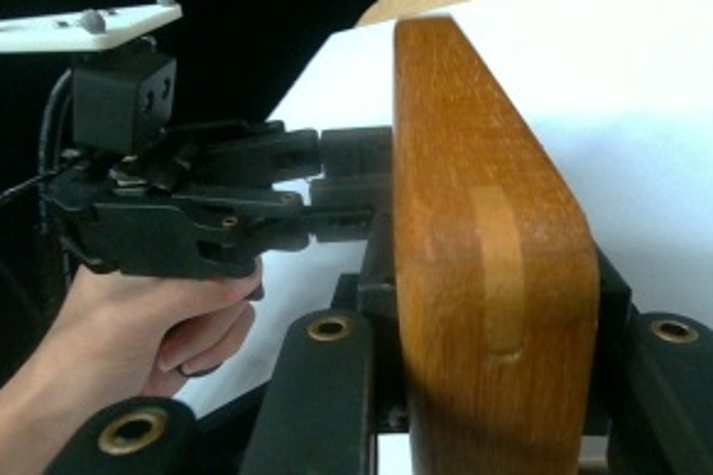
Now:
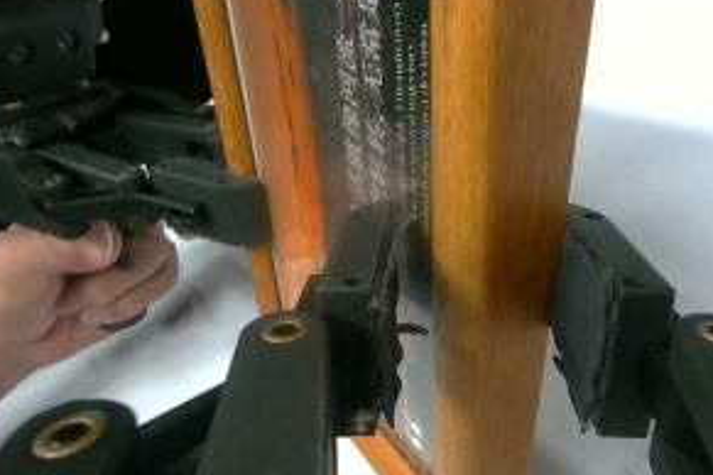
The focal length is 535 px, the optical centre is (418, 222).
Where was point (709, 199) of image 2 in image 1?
[709, 262]
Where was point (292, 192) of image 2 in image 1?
hidden
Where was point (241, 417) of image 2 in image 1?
on the gripper
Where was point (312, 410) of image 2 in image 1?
on the gripper
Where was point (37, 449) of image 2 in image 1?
on the gripper
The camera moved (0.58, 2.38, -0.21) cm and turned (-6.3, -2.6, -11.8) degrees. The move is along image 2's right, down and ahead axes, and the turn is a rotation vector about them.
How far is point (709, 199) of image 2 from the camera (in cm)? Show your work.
In image 1: (709, 262)
Lens distortion: small
Without the rotation = (709, 262) rotated by (6.3, 2.6, 11.8) degrees = (730, 266)
Shift in y = 266 - 199 = 67 px
Pixels from centre = 266 - 222 = 44 px
Depth = (focal length * move down - pixels from centre * move ahead) / shift = (535 * 2.38 - 44 * (-0.21)) / 67 = (1273.3 - (-9.24)) / 67 = 1282.54 / 67 = 19.1 cm
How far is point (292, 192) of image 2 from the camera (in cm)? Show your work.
In image 1: hidden, so can't triangulate
Estimated depth ≈ 15.6 cm
